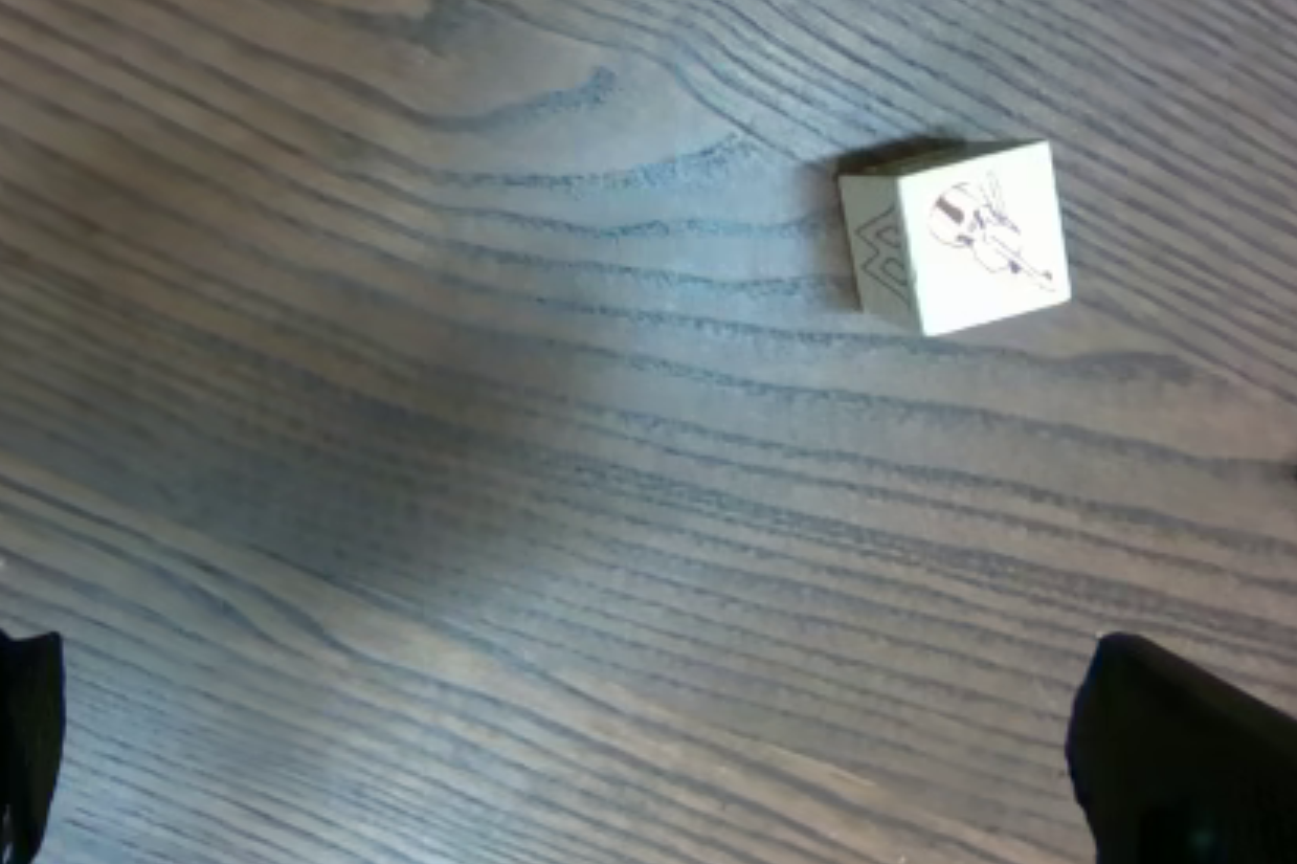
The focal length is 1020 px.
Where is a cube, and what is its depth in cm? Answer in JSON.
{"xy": [953, 212], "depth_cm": 18.7}
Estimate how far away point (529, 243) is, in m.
0.211
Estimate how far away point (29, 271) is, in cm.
20.2
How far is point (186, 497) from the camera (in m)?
0.212
